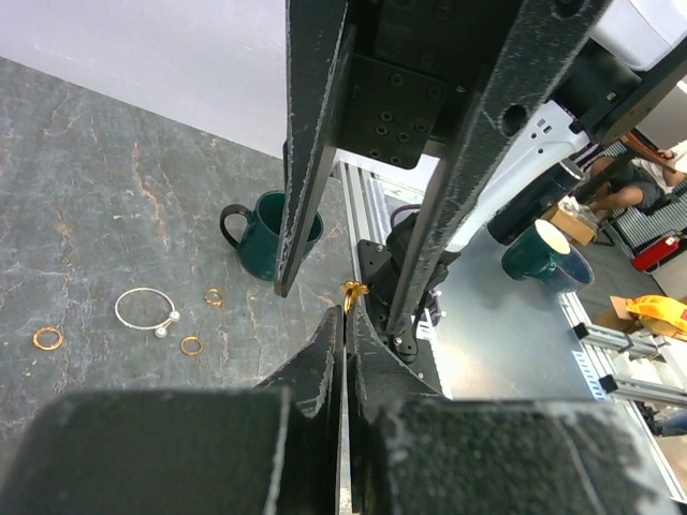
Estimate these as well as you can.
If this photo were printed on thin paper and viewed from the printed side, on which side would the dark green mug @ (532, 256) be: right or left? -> right
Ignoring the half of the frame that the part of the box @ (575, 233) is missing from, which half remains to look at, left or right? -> right
